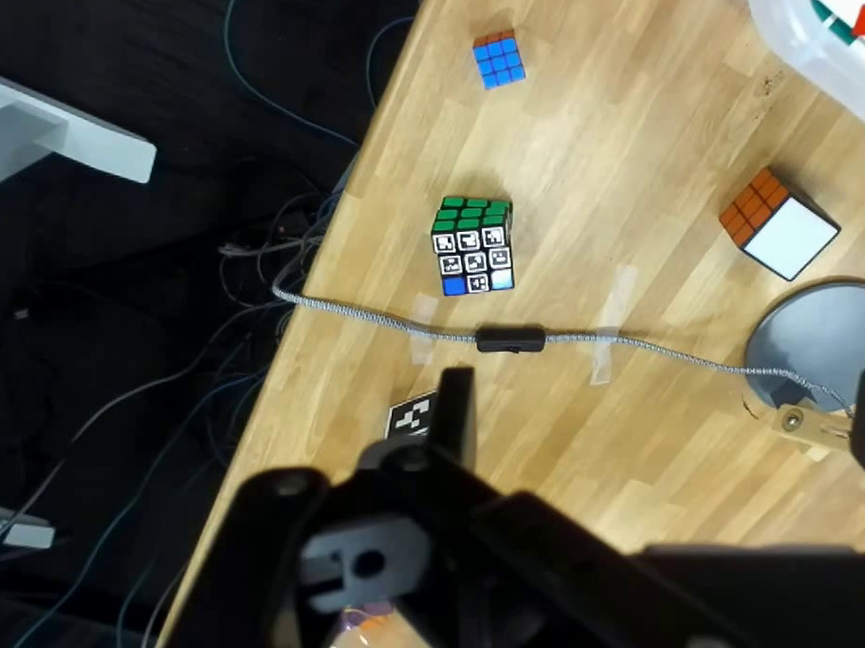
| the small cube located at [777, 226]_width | 8cm |
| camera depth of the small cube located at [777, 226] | 52cm |
